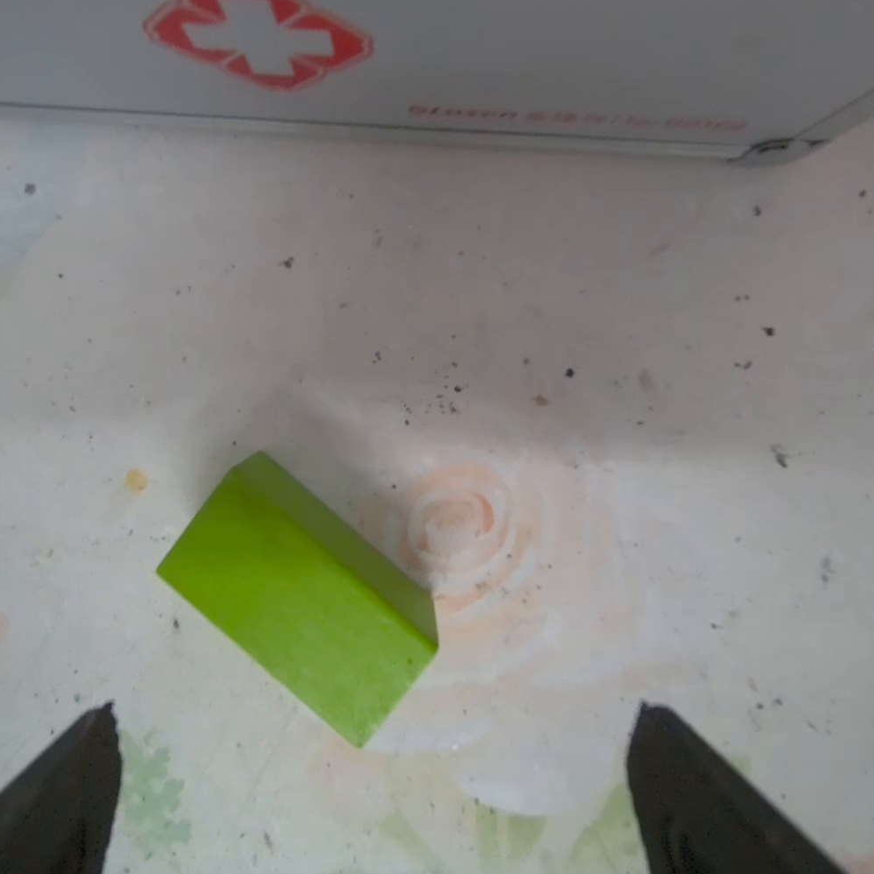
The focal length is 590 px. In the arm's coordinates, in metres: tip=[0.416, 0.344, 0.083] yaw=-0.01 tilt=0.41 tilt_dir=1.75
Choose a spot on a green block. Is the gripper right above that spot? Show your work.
Green block: pixel (296, 607)
Spot straight below the gripper: (383, 629)
Error right in the image: about -0.020 m
Error up in the image: about 0.004 m
Image right, in the arm's axes = (cos(yaw), sin(yaw)) = (cos(-0.01), sin(-0.01)) = (1.000, -0.010)
Image up, in the arm's axes = (-sin(yaw), cos(yaw)) = (0.010, 1.000)
Move = error right * image right + error up * image up = -0.020 * (1.000, -0.010) + 0.004 * (0.010, 1.000) = (-0.020, 0.004) m
Target = tip + move = (0.416, 0.344) + (-0.020, 0.004) = (0.396, 0.348) m
Length of the move = sqrt((-0.020)^2 + 0.004^2) = 0.02040 m
Lined up (within 0.02 m)? 0.02040 >= 0.02, so no
